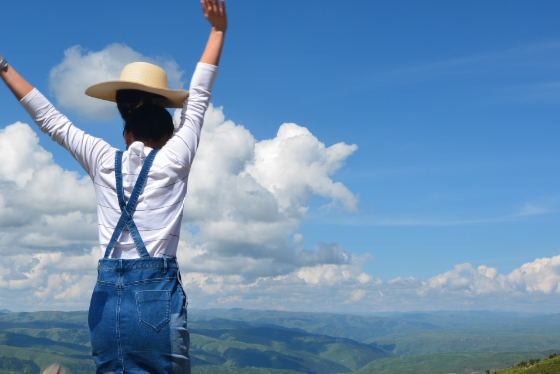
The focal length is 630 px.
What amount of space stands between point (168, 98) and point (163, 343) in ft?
5.40

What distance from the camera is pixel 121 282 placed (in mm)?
3895

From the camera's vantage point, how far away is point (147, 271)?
387 cm

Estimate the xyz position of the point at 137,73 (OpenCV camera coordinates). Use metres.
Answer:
(-1.03, -0.81, 4.39)

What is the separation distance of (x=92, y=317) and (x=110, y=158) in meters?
1.02

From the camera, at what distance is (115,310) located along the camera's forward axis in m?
3.89

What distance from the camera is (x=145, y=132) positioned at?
428cm

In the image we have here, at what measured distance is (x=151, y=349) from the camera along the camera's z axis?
386 centimetres

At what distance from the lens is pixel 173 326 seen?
3.88 m

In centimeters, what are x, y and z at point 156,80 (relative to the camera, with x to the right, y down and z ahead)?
(-89, -76, 440)

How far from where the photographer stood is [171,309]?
390 cm

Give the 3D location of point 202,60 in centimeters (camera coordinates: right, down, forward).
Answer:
(-60, -97, 471)

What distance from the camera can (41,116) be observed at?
4415 mm

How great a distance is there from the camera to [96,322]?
4.00 meters

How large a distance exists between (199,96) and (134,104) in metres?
0.47
